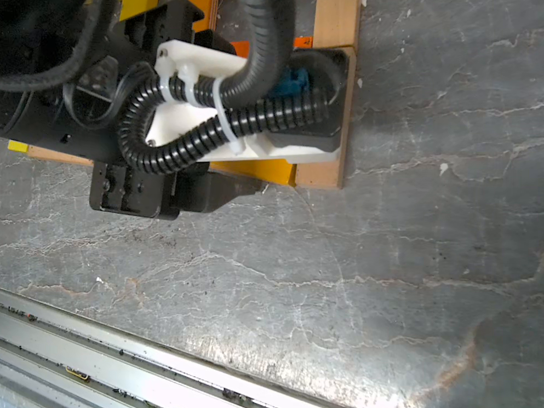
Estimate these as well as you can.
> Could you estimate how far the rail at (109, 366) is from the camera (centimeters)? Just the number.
30.9
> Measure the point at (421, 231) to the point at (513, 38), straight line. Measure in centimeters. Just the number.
12.4
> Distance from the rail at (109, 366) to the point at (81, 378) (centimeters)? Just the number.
3.6
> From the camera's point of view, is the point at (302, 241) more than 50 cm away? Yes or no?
no
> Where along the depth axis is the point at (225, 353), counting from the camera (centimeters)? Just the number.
27.0
